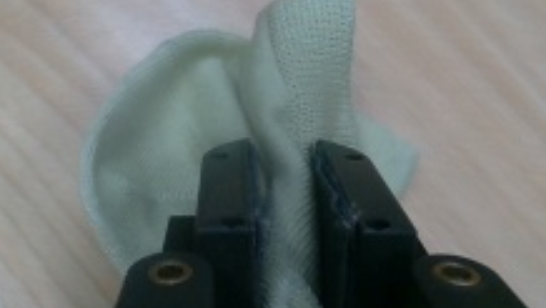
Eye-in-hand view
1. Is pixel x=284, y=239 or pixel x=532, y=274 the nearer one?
pixel x=284, y=239
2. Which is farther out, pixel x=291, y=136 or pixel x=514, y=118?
pixel x=514, y=118
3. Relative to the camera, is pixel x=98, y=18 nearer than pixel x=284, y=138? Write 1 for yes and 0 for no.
0
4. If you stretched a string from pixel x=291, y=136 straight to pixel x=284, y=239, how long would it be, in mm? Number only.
19
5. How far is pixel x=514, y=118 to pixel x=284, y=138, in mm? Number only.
82
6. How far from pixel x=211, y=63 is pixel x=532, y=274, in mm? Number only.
92
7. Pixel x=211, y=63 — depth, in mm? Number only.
120
